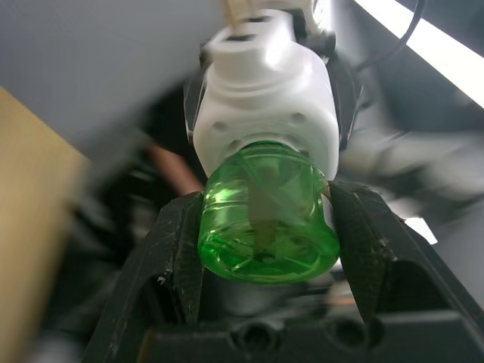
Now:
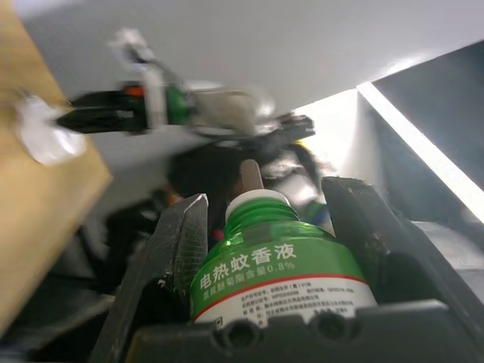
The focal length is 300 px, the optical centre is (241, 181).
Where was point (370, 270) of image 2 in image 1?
on the gripper
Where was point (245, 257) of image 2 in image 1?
moved
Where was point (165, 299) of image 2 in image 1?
on the gripper
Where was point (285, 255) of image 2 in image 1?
moved
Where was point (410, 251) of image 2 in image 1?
on the gripper
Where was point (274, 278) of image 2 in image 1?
moved
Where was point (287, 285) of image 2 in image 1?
moved
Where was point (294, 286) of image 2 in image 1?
moved
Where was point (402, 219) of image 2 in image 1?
on the gripper
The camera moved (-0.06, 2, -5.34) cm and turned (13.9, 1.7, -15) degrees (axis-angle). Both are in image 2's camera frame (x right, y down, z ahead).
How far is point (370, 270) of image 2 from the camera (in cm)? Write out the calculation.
Same point in image 1: it moves with the camera, so can't triangulate
Depth by eye ≈ 6.7 cm
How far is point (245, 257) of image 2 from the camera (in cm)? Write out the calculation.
Same point in image 1: it moved, so can't triangulate
Depth by eye ≈ 6.6 cm
